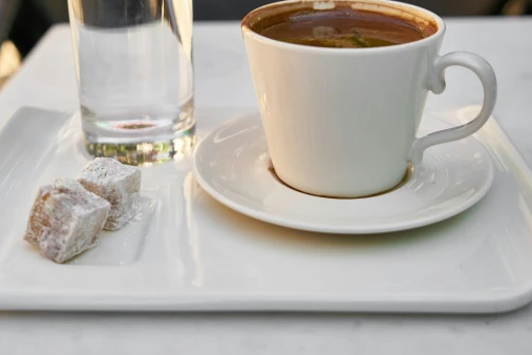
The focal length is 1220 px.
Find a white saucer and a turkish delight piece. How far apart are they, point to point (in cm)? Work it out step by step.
White saucer: pixel (381, 213), depth ~ 45.0 cm
Turkish delight piece: pixel (65, 220), depth ~ 43.5 cm
Difference across the image ~ 11.5 cm
Depth difference = 45.0 - 43.5 = 1.5 cm
Distance = sqrt(difference across the image**2 + depth difference**2) = sqrt(11.5**2 + 1.5**2) = 11.6 cm
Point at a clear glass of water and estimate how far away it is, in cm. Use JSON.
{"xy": [132, 38], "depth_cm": 52.7}
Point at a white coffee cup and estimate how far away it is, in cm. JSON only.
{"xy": [354, 100], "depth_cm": 45.3}
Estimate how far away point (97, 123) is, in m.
0.534
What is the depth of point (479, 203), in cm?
46.8
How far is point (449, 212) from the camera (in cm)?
44.1
